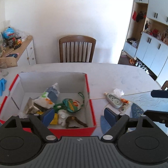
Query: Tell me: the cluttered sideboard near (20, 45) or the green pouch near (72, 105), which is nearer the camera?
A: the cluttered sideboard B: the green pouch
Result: B
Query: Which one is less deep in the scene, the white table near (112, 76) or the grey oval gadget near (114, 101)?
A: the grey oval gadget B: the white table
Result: A
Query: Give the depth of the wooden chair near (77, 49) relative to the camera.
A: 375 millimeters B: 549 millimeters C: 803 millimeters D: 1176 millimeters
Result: D
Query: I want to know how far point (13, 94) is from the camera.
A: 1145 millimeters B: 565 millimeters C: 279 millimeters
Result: C
